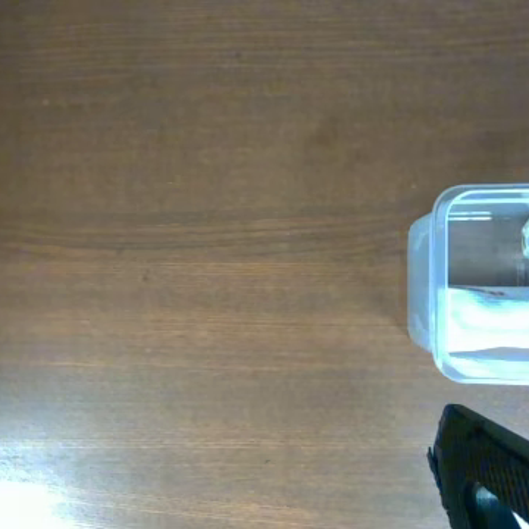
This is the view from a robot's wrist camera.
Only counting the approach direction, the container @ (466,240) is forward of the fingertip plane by 30.9cm.
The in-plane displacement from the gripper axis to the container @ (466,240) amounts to 22.3cm to the right and 8.9cm down.
